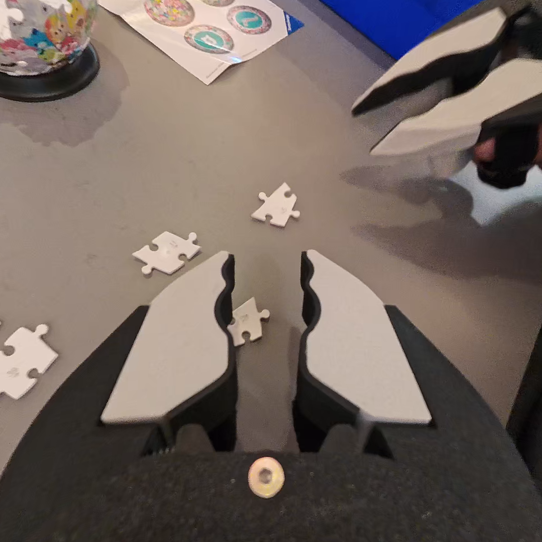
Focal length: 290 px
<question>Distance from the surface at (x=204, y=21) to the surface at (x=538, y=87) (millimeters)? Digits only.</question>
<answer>288</answer>
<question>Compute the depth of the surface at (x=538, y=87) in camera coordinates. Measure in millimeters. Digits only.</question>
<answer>147</answer>
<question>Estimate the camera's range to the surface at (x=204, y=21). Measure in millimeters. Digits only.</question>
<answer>288</answer>
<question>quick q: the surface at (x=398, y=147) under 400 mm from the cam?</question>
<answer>Yes.</answer>
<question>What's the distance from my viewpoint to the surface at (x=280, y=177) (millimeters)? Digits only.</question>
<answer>234</answer>
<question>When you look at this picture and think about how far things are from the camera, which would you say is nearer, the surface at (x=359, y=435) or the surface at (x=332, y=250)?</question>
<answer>surface at (x=359, y=435)</answer>
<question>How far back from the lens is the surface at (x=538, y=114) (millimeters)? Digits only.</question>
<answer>144</answer>
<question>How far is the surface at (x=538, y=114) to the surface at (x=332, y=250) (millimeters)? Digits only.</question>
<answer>128</answer>
